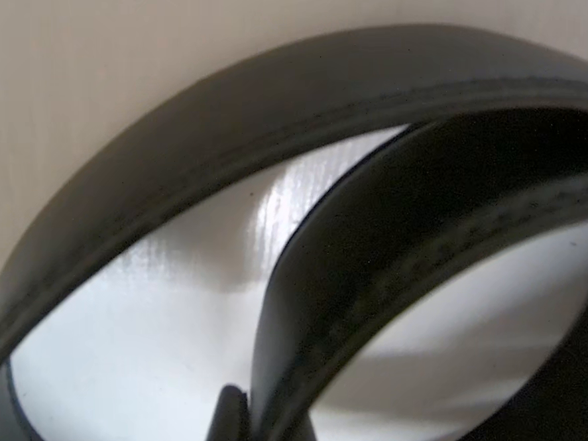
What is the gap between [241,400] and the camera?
0.09 m

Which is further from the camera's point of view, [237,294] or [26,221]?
[237,294]

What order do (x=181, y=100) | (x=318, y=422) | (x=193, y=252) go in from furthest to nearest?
(x=318, y=422), (x=193, y=252), (x=181, y=100)

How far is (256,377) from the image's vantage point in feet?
0.31

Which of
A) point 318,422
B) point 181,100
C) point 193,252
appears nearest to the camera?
point 181,100

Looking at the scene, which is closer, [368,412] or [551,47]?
[551,47]

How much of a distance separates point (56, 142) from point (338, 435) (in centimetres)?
12.8

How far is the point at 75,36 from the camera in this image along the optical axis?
2.78 inches

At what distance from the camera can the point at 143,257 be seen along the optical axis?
3.98 inches

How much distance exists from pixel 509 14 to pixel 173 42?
67 millimetres

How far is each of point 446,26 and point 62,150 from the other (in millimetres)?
78

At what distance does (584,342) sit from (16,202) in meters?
0.17

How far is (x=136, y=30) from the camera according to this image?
2.86 inches

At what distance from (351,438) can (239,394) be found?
0.275 ft

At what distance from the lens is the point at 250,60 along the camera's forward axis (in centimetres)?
8.0

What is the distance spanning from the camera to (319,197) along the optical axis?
0.10 metres

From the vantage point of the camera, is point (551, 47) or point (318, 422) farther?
point (318, 422)

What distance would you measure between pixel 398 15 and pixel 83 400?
11.9 centimetres

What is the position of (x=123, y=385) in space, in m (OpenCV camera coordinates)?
(-0.046, 0.041, 0.123)

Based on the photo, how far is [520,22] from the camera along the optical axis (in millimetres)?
90

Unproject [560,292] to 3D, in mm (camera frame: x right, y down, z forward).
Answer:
(79, 19, 144)

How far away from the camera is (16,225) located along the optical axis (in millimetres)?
88

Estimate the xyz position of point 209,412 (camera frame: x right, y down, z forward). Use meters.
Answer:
(-0.026, 0.052, 0.139)
